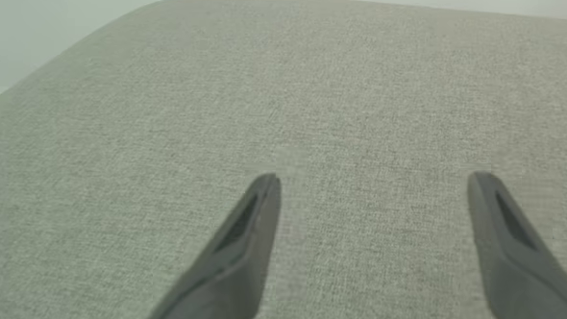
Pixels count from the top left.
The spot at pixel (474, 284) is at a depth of 0.174 m.
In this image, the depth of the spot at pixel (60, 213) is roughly 0.247 m.
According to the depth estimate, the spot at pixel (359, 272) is 0.189 m from the camera.
